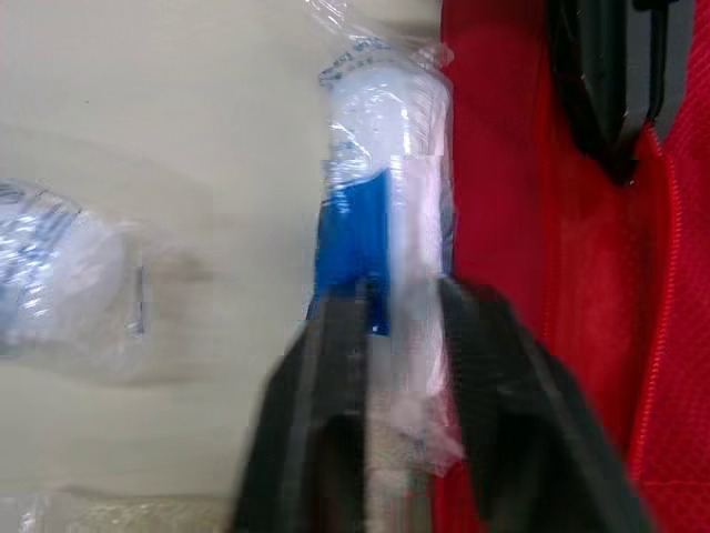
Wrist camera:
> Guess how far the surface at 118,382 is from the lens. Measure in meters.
The camera is 0.105 meters from the surface at 118,382.
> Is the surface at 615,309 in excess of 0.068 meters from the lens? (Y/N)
Y.
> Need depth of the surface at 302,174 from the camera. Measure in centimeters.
About 12.3 centimeters from the camera.
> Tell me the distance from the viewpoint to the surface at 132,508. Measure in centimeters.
Close to 10.0 centimeters.
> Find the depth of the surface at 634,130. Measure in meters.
Its depth is about 0.111 meters.
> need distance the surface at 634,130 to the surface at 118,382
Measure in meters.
It's about 0.142 meters.
